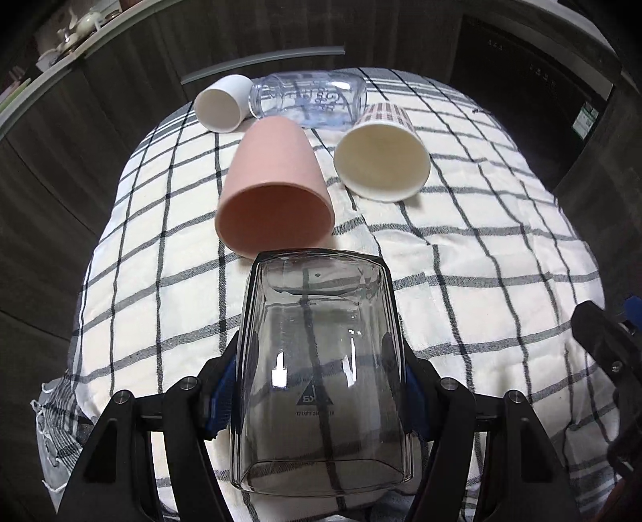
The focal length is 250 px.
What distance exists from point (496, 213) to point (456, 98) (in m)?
0.263

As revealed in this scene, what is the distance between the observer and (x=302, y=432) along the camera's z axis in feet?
0.243

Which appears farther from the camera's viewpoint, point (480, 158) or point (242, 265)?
point (480, 158)

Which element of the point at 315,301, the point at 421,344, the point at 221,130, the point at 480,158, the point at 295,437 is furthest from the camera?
the point at 221,130

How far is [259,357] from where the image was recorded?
88 mm

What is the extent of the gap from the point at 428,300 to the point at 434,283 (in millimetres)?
14

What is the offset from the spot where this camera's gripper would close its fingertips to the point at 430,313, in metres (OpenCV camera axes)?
(0.077, -0.007, 0.024)

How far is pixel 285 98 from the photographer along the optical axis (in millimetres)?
218

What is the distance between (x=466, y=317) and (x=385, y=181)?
4.80 inches

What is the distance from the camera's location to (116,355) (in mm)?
149

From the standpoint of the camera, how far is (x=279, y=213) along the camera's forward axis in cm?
15.9

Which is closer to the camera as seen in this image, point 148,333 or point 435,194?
point 148,333

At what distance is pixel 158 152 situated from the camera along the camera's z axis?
263mm

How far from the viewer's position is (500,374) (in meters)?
0.131

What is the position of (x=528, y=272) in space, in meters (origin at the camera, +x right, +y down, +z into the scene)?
(0.188, 0.000, 0.162)

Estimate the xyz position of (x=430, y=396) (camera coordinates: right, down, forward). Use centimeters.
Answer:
(3.8, 4.2, 7.0)

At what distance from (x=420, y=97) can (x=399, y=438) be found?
16.28 inches

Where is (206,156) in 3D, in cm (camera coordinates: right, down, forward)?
(-13.0, -13.5, 24.2)

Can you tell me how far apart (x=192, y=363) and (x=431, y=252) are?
0.193 m

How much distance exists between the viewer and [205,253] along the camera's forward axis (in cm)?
18.5

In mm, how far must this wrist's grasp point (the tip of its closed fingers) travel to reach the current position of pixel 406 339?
61

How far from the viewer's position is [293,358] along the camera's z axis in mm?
89

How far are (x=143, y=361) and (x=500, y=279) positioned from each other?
0.292 m

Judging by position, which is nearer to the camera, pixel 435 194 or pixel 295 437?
pixel 295 437

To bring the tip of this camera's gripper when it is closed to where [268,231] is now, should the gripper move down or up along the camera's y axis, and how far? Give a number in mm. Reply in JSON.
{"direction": "up", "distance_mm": 63}

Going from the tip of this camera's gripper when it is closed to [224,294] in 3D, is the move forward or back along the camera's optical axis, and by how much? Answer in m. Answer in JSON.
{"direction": "forward", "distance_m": 0.039}

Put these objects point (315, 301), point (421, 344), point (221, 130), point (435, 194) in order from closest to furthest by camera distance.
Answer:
point (315, 301)
point (421, 344)
point (435, 194)
point (221, 130)
